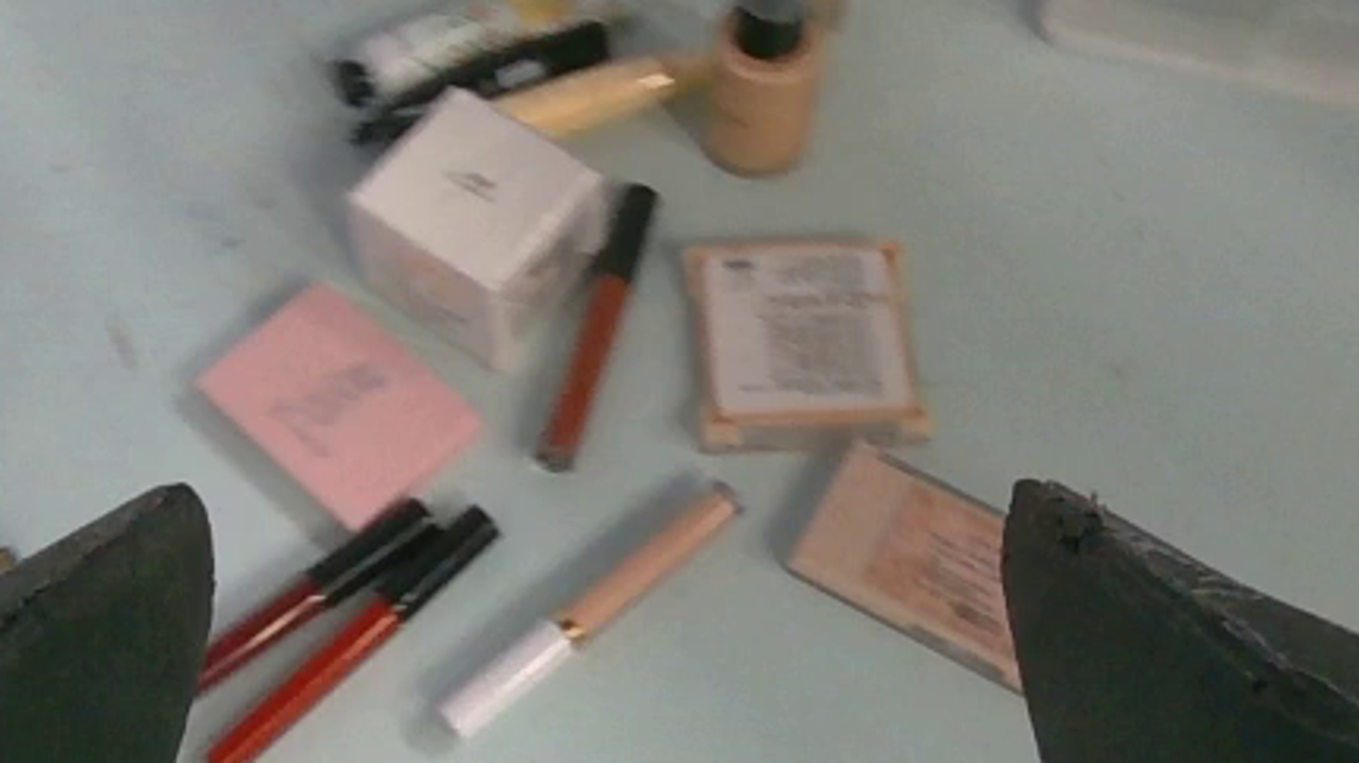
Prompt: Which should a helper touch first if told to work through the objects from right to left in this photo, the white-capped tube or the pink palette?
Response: the white-capped tube

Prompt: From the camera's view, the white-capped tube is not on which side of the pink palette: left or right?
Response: left

